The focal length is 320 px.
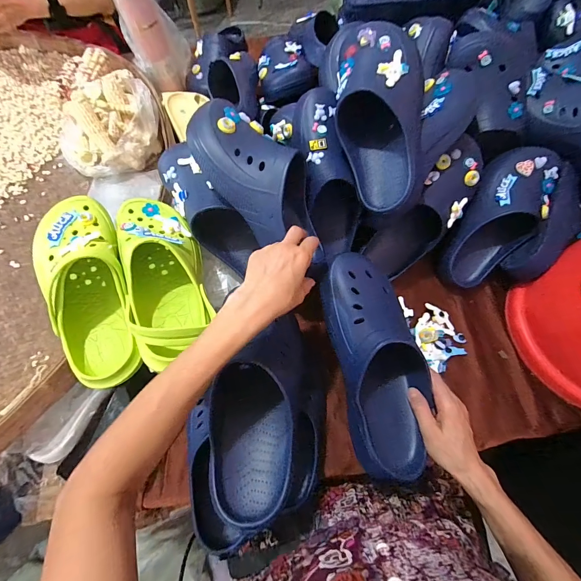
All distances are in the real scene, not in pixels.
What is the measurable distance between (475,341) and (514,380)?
0.287 ft

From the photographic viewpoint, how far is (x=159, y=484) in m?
0.50

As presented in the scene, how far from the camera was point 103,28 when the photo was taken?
0.97 meters

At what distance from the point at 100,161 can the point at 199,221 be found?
338mm

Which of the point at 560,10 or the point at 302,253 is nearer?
the point at 302,253

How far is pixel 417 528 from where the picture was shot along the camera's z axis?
0.36 meters

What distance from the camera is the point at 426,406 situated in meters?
0.42

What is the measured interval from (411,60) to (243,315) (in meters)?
0.44

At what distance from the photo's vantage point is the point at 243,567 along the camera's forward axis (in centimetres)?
49.0

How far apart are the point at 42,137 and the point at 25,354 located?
0.56m

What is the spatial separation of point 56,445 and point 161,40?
85.5 centimetres

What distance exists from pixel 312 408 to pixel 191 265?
27.6cm

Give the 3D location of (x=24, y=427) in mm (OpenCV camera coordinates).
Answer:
(-369, 190, 449)

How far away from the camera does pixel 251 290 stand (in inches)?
13.29

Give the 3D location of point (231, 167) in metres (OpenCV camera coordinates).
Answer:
(-0.081, -0.170, 0.445)

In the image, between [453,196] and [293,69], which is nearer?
[453,196]

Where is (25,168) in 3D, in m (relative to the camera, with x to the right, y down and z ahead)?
(-0.609, -0.282, 0.743)

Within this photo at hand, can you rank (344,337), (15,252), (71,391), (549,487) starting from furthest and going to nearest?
(549,487), (15,252), (71,391), (344,337)

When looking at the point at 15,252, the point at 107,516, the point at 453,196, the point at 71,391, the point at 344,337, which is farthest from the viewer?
the point at 15,252

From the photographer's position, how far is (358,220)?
55.3 cm

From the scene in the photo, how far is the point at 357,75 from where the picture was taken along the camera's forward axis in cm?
46.6

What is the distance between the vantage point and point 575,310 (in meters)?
0.48

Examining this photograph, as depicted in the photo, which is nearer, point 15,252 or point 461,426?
point 461,426
